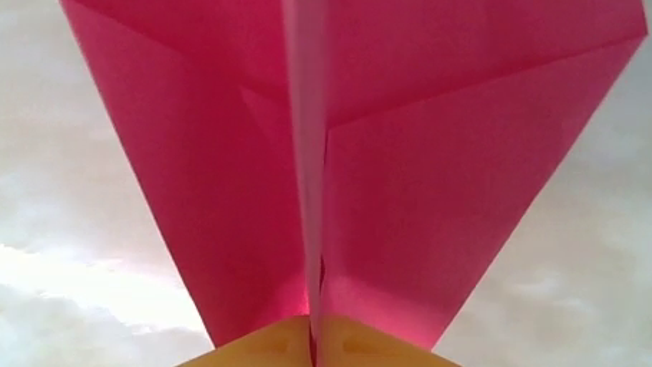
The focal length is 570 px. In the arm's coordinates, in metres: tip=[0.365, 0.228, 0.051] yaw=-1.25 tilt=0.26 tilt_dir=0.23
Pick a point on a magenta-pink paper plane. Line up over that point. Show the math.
Magenta-pink paper plane: pixel (343, 26)
Spot straight below the gripper: (313, 244)
Error right in the picture ≈ 0.006 m
Error up in the picture ≈ 0.052 m
Picture right, in the arm's axes = (cos(yaw), sin(yaw)) = (cos(-1.25), sin(-1.25)) = (0.315, -0.949)
Picture up, in the arm's axes = (-sin(yaw), cos(yaw)) = (0.949, 0.315)
Move = error right × picture right + error up × picture up = 0.006 × (0.315, -0.949) + 0.052 × (0.949, 0.315) = (0.051, 0.011) m
Target = tip + move = (0.365, 0.228) + (0.051, 0.011) = (0.416, 0.239) m
Length of the move = √(0.051² + 0.011²) = 0.052 m
Lined up before moving (within 0.02 m)? 0.052 ≥ 0.02, so no
